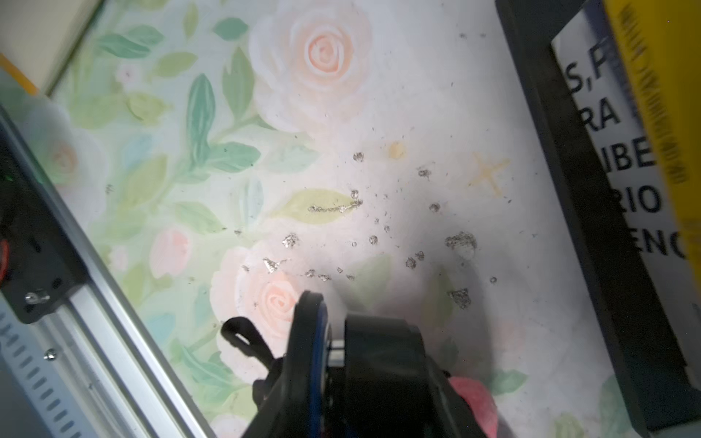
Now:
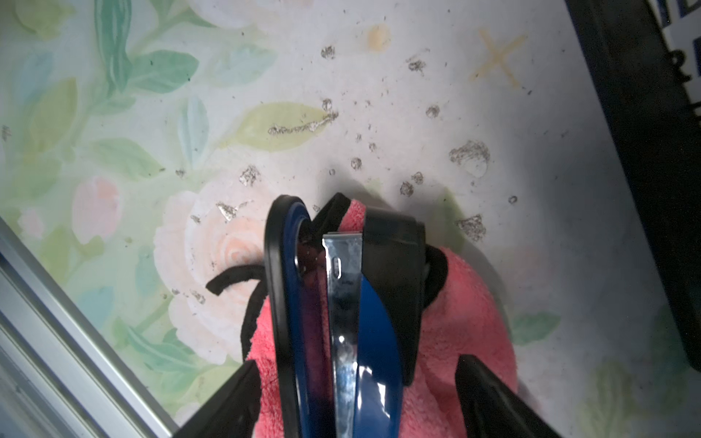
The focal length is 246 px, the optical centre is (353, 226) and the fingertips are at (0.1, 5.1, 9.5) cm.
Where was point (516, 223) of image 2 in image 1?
[495, 298]
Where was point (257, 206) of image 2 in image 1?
[294, 263]
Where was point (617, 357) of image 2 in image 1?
[572, 413]
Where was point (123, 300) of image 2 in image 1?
[182, 325]
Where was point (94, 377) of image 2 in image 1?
[150, 384]
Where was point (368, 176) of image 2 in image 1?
[382, 250]
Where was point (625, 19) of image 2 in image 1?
[579, 160]
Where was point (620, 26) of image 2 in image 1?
[575, 164]
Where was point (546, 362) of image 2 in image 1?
[514, 411]
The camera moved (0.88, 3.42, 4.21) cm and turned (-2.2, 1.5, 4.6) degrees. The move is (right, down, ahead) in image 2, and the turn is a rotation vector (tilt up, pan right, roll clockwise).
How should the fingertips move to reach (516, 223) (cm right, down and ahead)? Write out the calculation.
Match in image 1: (495, 298)
Lens distortion: small, but non-square pixels can throw off triangulation
Depth by eye ≈ 13.6 cm
Right of the camera = (x - centre x) * depth / focal length = (516 - 353) * 13.6 / 246 = 9.0 cm
Down from the camera = (y - centre y) * depth / focal length = (223 - 226) * 13.6 / 246 = -0.2 cm
From the fingertips = (right, down, depth) - fingertips = (9.0, -0.2, 13.6) - (0.1, 5.1, 9.5) = (8.9, -5.3, 4.1) cm
Would the fingertips close on that exact spot? no
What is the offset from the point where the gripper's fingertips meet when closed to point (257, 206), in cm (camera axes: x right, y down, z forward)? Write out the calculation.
Match in image 1: (294, 263)
Lens distortion: small
Corrected for the turn = (294, 263) rotated by (2.2, -1.5, -4.6) degrees = (290, 258)
Disparity in y = 258 - 206 = 52 px
Pixels from centre = 258 - 226 = 32 px
Depth = (focal length * move down - pixels from centre * move ahead) / disparity = (246 * 3.42 - 32 * 4.21) / 52 = (841.32 - 134.72) / 52 = 706.6 / 52 = 13.6 cm
Right of the camera = (x - centre x) * depth / focal length = (257 - 353) * 13.6 / 246 = -5.3 cm
Down from the camera = (y - centre y) * depth / focal length = (206 - 226) * 13.6 / 246 = -1.1 cm
From the fingertips = (right, down, depth) - fingertips = (-5.3, -1.1, 13.6) - (0.1, 5.1, 9.5) = (-5.4, -6.2, 4.1) cm
Would the fingertips close on that exact spot? no
